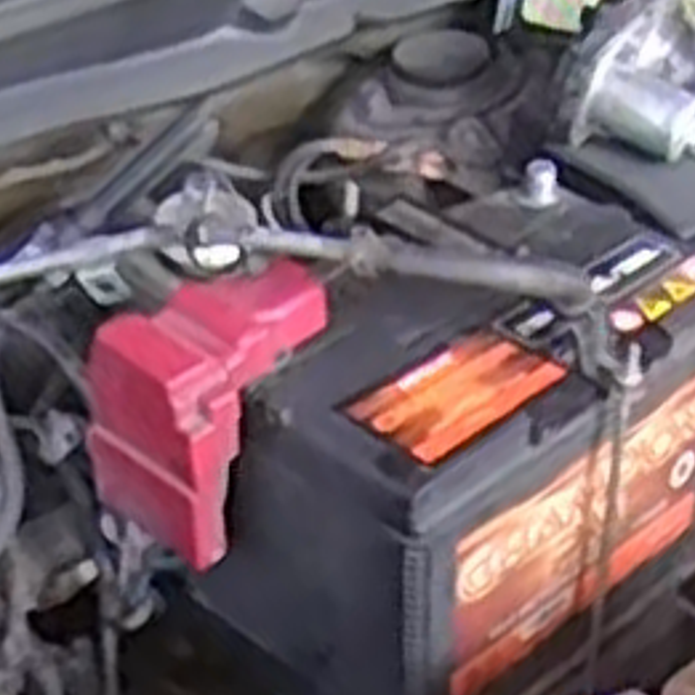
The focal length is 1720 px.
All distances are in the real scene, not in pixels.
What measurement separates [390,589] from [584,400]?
12.7 cm

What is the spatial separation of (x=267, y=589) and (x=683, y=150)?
0.346m

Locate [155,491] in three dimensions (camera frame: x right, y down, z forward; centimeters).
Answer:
(-8.6, 6.5, 78.2)

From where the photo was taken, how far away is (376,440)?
75.8 centimetres

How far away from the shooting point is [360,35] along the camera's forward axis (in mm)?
1092

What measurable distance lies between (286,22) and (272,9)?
1.3cm

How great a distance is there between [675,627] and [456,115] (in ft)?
1.143

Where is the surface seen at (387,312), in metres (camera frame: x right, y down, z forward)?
(0.020, -0.017, 0.833)

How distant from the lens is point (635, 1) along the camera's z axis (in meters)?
0.953

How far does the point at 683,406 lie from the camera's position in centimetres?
89.2

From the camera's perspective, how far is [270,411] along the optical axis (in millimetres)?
781

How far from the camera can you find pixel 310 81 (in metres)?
1.203

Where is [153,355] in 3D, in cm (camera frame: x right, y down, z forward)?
(-8.4, 0.4, 75.2)

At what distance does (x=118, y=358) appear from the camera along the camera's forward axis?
76.1 cm

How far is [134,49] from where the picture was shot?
36.61 inches

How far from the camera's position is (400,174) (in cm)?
103.5

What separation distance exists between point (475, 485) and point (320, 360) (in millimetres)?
104
